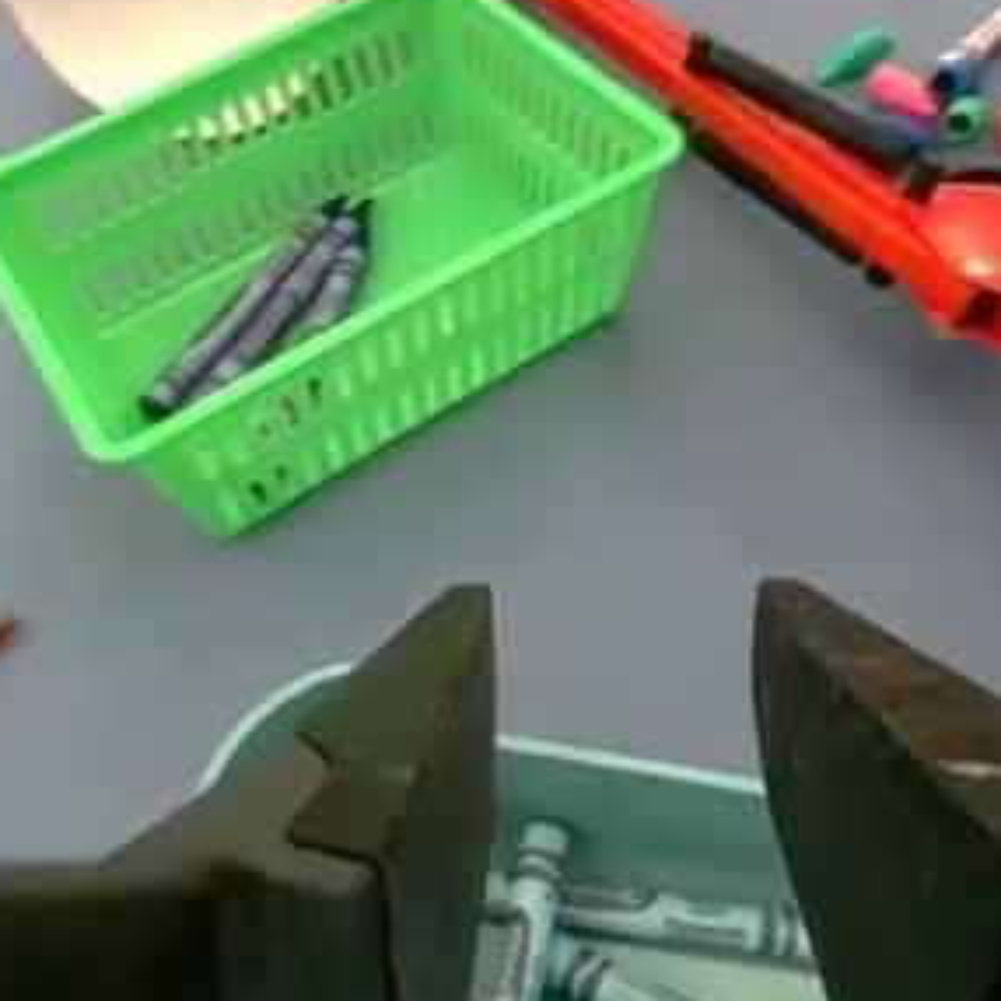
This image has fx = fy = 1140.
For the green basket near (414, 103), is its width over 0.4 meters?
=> no
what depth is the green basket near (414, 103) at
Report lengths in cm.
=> 34.0 centimeters
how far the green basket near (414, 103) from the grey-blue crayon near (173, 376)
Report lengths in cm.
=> 11.1 centimeters
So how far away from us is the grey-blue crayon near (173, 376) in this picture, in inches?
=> 11.9 inches
